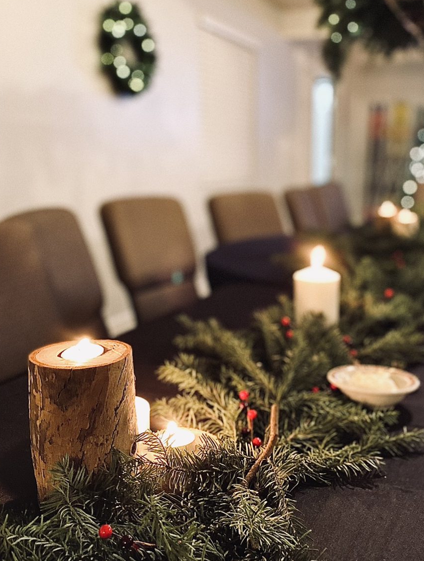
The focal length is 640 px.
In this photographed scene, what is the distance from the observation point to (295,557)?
0.48 metres

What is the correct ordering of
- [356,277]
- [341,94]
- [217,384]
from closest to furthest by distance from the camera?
1. [217,384]
2. [356,277]
3. [341,94]

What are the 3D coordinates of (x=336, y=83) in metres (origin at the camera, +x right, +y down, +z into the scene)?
(0.58, -0.92, 2.96)

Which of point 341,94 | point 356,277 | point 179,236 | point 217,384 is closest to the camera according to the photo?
point 217,384

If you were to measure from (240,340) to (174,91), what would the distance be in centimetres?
371

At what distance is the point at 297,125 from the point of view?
6805mm

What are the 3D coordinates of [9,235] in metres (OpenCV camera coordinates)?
(-0.40, -0.09, 1.29)

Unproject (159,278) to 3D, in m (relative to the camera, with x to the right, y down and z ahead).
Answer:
(-0.17, -0.01, 2.09)

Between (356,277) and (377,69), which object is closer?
(356,277)

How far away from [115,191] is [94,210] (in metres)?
0.24

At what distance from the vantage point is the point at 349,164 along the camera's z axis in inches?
338

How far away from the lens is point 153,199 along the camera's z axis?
2.20 m

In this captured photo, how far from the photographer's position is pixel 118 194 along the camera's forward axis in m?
3.89

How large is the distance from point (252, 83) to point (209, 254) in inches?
158

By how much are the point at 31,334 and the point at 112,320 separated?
2.62m

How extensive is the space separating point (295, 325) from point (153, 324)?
0.36 m

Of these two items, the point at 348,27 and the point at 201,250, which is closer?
the point at 348,27

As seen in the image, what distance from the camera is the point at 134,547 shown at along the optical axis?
1.62 feet

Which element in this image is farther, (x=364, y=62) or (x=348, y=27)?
(x=364, y=62)

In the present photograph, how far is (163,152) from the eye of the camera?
169 inches

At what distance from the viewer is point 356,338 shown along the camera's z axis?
1.05 meters

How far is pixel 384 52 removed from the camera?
2.90m

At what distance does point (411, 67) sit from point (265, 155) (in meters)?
3.49
